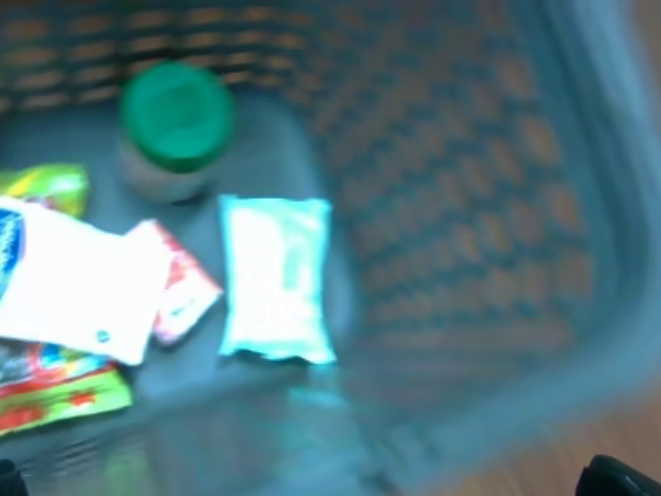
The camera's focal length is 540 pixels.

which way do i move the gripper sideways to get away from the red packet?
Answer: right
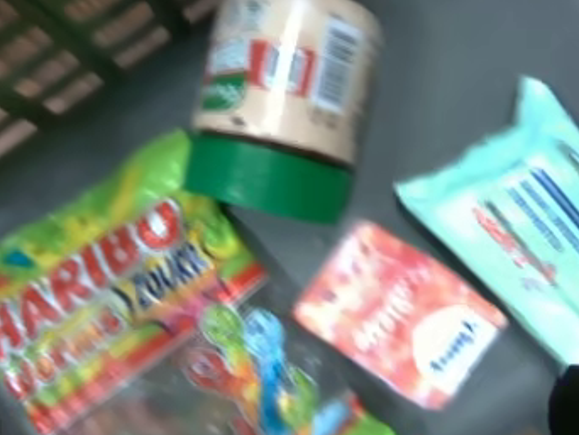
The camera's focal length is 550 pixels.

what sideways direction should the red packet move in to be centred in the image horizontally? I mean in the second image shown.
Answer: left
